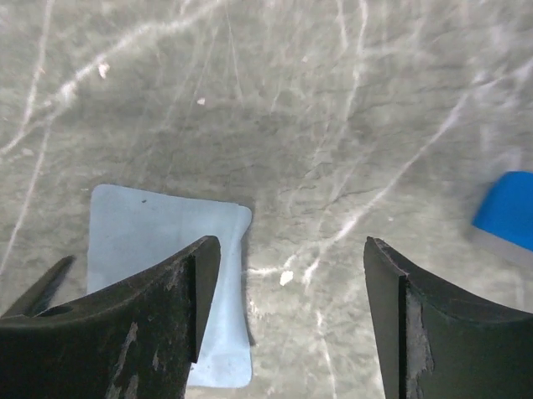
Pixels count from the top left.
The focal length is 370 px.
Sideways move to line up with the light blue cloth located at x=146, y=224, please.
[1] right 10.9 centimetres [2] left 10.9 centimetres
=> 2
Does the TCP fall short of the light blue cloth located at x=146, y=224 after 11 centimetres along its heading?
[1] No [2] Yes
=> 1
